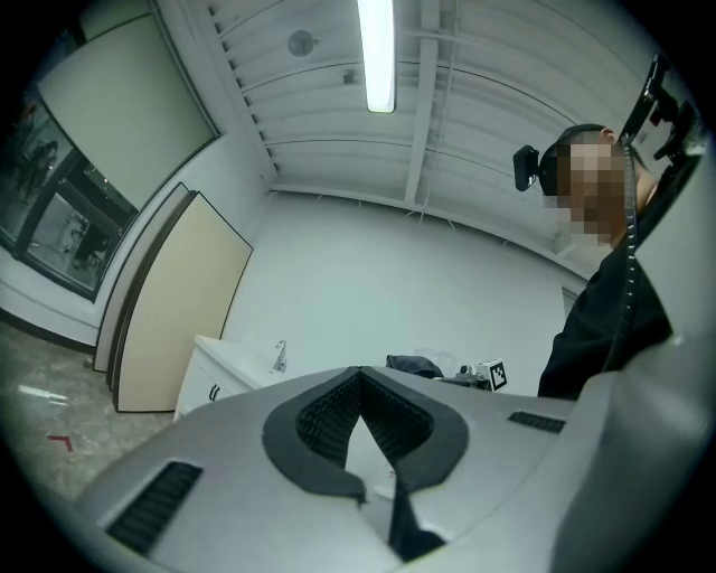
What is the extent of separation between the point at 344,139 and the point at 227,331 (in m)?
2.393

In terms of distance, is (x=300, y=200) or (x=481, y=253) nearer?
(x=481, y=253)

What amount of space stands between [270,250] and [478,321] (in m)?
2.361

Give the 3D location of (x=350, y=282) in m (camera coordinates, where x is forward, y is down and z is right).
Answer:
(1.621, -0.014, -0.084)

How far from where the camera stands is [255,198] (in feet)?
6.751

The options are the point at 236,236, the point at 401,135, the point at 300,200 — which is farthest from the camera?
the point at 300,200

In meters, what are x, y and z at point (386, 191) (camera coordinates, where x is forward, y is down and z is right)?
(1.822, -1.081, 0.316)

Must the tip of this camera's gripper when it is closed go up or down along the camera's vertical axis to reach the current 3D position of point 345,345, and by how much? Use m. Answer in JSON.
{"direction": "down", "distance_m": 0.469}

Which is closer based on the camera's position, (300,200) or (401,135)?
(401,135)

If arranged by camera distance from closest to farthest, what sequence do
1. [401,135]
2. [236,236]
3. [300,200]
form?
[401,135] < [236,236] < [300,200]

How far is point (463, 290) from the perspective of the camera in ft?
4.921

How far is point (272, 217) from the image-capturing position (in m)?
2.109

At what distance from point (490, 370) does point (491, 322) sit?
143.5cm

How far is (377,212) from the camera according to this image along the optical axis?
197.9 centimetres

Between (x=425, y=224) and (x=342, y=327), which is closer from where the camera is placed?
(x=342, y=327)

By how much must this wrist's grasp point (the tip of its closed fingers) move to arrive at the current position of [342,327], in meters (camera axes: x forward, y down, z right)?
(1.340, 0.327, -0.153)

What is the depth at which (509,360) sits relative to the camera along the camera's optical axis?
46.49 inches

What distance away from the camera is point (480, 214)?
63.37 inches

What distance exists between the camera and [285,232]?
1.964 m

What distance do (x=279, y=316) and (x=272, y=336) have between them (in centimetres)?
20.3

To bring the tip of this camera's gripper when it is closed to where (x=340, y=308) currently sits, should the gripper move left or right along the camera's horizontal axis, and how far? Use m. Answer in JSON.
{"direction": "left", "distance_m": 0.179}

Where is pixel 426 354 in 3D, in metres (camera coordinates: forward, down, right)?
(0.981, 0.444, 0.425)

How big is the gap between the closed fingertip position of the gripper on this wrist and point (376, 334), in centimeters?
135.7

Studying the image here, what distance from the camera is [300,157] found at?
5.923 feet

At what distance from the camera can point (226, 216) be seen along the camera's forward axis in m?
1.700

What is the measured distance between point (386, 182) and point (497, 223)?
1.373 metres

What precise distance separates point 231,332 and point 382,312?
156.7cm
